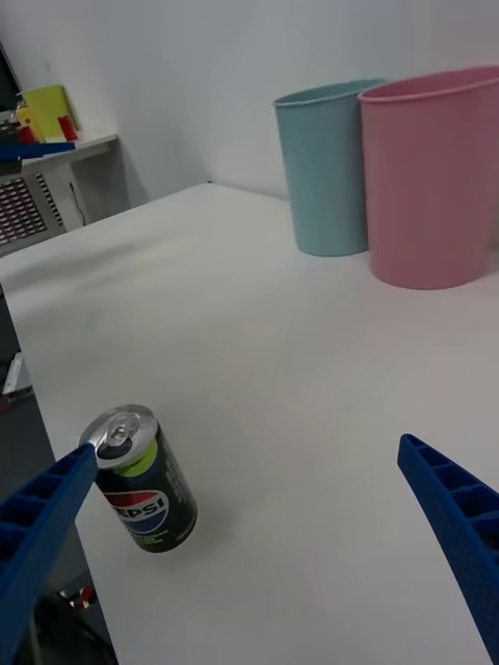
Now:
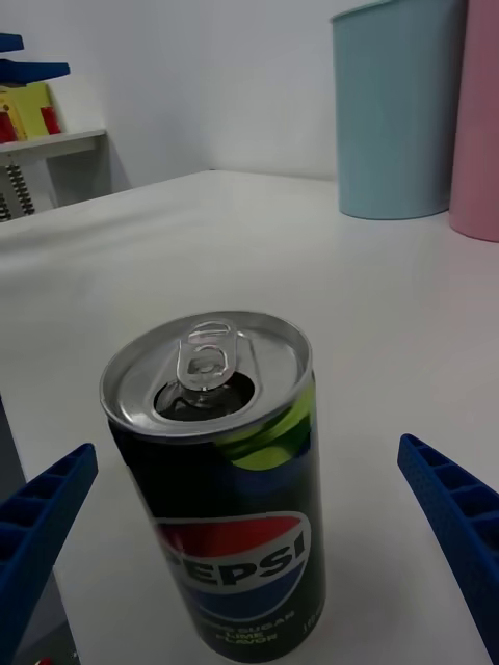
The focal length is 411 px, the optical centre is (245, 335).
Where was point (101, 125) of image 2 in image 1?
[112, 130]
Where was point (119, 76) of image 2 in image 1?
[125, 88]
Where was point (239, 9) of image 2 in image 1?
[220, 50]
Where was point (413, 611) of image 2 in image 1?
[231, 533]
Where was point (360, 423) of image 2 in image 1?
[242, 436]
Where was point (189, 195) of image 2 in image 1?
[184, 217]
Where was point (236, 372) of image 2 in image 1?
[128, 437]
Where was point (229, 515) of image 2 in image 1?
[125, 491]
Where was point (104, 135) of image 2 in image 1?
[116, 139]
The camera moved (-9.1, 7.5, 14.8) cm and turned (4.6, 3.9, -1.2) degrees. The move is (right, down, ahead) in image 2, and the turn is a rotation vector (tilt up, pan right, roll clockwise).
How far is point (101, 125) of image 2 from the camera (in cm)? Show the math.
In image 1: (112, 130)
Lens distortion: small
Corrected for the turn = (112, 130) rotated by (-4.6, -3.9, 1.2) degrees = (90, 162)
Shift in y = 162 − 125 = 37 px
Pixels from centre = 162 − 335 = -173 px
Depth = (focal length × move down − pixels from centre × move ahead) / shift = (411 × 7.5 − (-173) × 14.8) / 37 = (3082.5 − (-2560.4)) / 37 = 5642.9 / 37 = 152.5 cm
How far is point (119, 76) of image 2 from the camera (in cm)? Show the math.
In image 1: (125, 88)
Lens distortion: too large to triangulate
Depth by eye ≈ 127.6 cm
